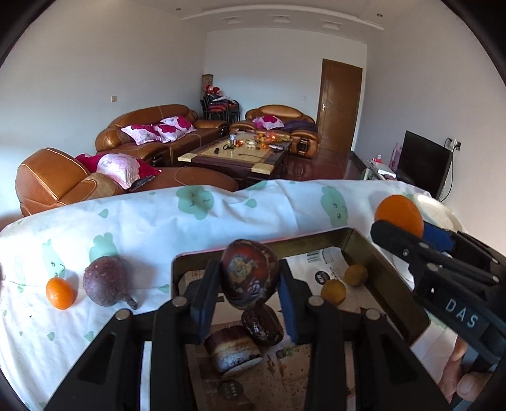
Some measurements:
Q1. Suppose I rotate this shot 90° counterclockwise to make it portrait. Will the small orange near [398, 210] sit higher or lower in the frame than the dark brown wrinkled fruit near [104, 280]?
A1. Higher

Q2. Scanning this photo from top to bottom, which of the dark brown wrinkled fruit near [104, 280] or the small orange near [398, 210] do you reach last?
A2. The dark brown wrinkled fruit

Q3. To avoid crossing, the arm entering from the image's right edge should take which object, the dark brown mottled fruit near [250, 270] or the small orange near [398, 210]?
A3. The small orange

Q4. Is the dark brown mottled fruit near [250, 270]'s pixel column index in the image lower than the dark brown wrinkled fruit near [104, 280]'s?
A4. No

